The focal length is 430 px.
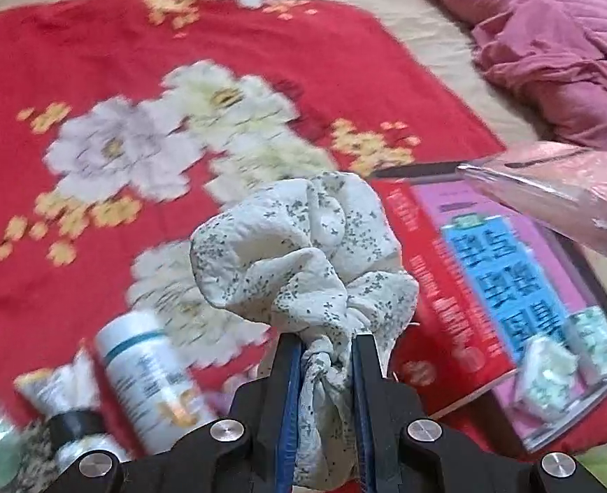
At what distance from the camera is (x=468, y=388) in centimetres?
24.4

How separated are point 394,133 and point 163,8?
15.12 inches

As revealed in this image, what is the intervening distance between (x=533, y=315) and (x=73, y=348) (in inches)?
16.59

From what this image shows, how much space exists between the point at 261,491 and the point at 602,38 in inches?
40.85

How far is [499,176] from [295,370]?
0.11 m

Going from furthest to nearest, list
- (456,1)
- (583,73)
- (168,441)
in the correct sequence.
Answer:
1. (456,1)
2. (583,73)
3. (168,441)

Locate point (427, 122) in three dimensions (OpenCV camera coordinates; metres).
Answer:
(0.170, -0.172, 0.562)

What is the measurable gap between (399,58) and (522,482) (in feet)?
2.28

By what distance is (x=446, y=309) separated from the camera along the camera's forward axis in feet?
0.90

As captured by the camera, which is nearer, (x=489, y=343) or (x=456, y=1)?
(x=489, y=343)

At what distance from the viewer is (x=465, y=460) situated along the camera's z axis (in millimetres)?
66

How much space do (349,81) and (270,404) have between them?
55.9 centimetres

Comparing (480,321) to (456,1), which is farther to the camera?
(456,1)

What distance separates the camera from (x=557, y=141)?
62.6 centimetres

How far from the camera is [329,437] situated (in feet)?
0.35

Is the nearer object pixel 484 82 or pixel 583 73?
pixel 583 73

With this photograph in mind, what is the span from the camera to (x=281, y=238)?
4.73 inches

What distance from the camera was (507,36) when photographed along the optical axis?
0.69m

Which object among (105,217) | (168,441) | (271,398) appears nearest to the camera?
(271,398)

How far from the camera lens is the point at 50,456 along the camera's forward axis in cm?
21.4

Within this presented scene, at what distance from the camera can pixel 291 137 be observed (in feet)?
1.54

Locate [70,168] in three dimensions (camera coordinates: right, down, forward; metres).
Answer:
(-0.227, -0.073, 0.371)

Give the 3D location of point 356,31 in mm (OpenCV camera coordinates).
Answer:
(87, -365, 667)
